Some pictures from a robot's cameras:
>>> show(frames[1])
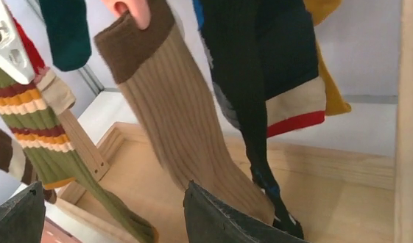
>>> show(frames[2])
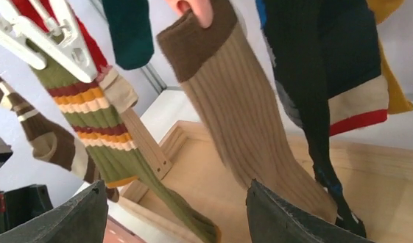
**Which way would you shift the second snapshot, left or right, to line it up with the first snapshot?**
Left.

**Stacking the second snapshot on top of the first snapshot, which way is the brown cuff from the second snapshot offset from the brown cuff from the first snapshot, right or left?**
Right.

